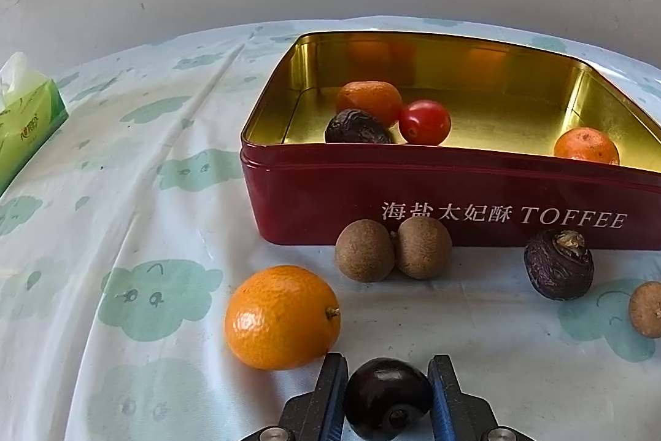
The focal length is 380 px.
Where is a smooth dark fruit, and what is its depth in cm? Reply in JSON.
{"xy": [386, 398], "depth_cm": 10.5}
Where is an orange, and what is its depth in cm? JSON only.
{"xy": [281, 317], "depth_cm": 10.7}
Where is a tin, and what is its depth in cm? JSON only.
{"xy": [469, 207], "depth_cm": 15.5}
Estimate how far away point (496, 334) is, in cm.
14.2
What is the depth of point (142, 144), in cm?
22.7
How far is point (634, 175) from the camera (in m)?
0.14
